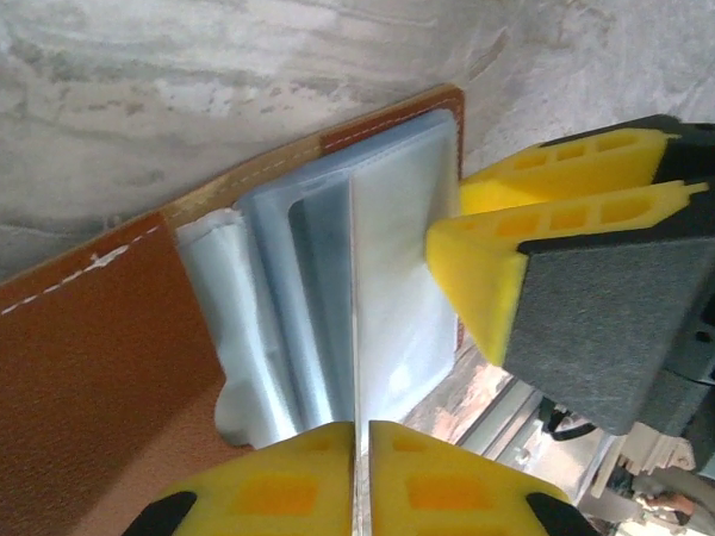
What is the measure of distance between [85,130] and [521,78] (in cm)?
15.1

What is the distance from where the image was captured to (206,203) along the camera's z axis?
94 millimetres

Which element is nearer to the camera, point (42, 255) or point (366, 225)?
point (42, 255)

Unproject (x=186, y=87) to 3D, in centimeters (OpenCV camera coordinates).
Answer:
(-3.1, -3.3, 8.5)

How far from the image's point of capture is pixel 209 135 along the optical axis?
9.1 centimetres

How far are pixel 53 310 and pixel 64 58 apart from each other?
39mm

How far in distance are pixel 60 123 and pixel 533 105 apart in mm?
170

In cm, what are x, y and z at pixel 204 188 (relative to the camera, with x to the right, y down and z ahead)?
(-3.1, -1.6, 9.4)

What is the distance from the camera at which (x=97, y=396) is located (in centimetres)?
8.3

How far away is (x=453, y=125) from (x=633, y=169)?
1.99 inches

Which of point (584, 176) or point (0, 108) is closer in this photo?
point (0, 108)

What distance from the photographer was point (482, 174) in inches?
5.89

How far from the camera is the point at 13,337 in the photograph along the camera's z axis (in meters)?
0.071

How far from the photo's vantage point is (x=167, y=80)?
8.2 centimetres

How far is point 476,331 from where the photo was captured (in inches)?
4.87

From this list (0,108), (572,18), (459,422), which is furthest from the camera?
(459,422)

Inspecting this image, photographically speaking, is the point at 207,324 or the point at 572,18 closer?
the point at 207,324

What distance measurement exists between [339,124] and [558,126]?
0.461ft

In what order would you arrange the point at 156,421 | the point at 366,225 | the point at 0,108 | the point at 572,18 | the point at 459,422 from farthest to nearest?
1. the point at 459,422
2. the point at 572,18
3. the point at 366,225
4. the point at 156,421
5. the point at 0,108

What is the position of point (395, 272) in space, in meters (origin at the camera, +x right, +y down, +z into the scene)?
(0.010, 0.001, 0.129)

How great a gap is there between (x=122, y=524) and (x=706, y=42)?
47.7cm

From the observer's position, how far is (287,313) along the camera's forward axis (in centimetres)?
11.0

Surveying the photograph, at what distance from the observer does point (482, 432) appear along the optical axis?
0.287 meters
